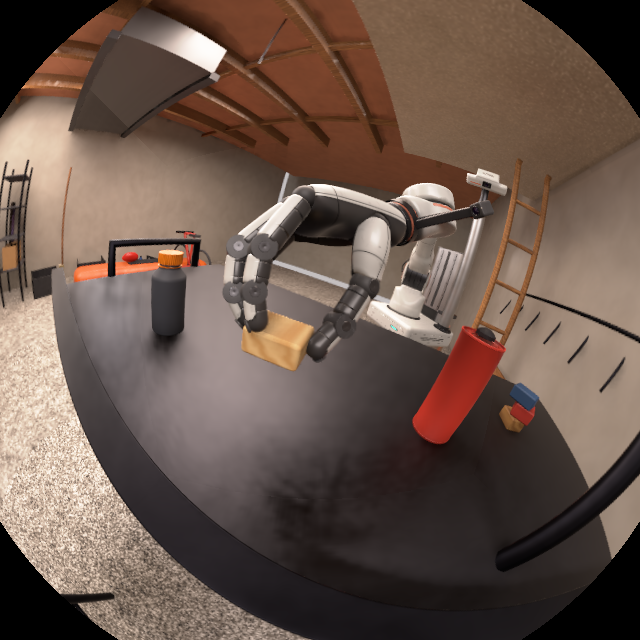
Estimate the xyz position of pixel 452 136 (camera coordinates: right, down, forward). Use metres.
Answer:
(1.178, -1.632, 1.312)

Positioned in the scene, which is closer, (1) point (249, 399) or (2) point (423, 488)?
(2) point (423, 488)

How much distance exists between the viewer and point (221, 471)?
167 mm

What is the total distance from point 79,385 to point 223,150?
5943 millimetres

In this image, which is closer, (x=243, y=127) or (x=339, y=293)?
(x=243, y=127)

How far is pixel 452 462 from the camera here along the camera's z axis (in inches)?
9.10

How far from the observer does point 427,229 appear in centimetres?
27.1

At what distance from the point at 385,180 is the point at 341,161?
1.233m

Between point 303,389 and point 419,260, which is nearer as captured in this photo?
point 303,389

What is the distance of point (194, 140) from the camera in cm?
320.9

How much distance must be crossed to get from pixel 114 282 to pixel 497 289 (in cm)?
347.6

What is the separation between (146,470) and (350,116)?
3578 mm

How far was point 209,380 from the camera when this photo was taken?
279 millimetres

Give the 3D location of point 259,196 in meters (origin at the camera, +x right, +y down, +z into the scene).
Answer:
(-1.763, -3.598, 5.813)

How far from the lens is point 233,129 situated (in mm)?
2972

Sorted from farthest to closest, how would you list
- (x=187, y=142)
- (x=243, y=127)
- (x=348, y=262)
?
(x=348, y=262) → (x=187, y=142) → (x=243, y=127)

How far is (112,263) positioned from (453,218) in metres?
0.820

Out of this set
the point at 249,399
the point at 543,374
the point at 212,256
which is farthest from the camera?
the point at 212,256

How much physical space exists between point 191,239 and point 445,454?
94.6 cm

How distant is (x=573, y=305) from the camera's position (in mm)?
809

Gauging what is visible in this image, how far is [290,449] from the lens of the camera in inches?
8.55

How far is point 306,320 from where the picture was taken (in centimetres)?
57.7

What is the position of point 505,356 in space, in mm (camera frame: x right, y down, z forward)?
(1761, 347, 1643)
